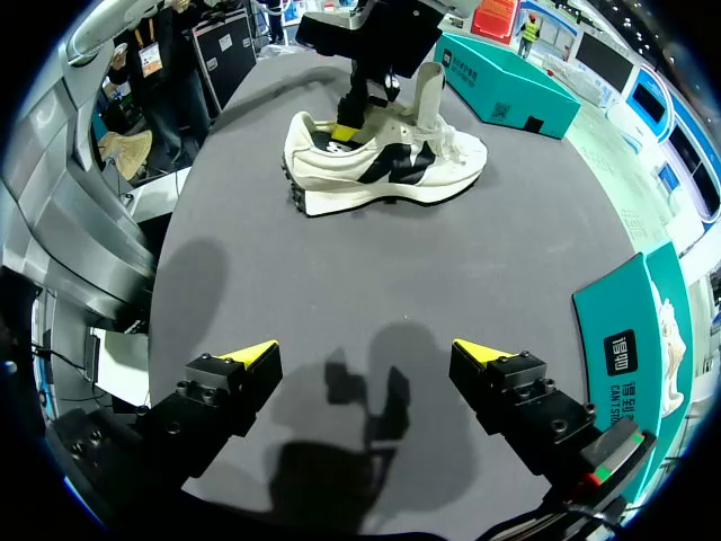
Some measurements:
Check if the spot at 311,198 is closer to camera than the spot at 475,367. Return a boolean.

false

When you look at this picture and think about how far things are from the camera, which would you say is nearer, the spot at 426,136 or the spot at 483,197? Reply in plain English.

Looks like the spot at 426,136.

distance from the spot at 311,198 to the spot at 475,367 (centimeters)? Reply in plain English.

Looks like 25.9 centimetres.

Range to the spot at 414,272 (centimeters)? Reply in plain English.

Roughly 27.0 centimetres from the viewpoint.

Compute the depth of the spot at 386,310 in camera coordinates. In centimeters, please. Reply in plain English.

Depth: 25.1 centimetres.

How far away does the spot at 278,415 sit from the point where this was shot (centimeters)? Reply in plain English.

19.7 centimetres.

